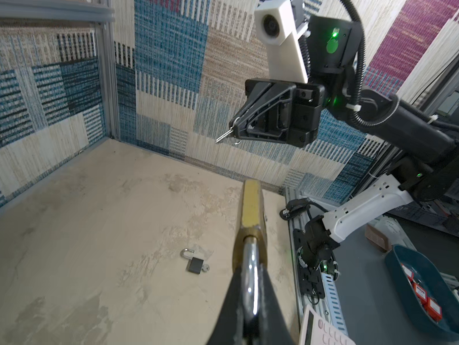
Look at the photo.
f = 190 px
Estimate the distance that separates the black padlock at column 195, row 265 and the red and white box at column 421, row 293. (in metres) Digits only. 0.719
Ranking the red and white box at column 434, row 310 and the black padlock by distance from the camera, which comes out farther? red and white box
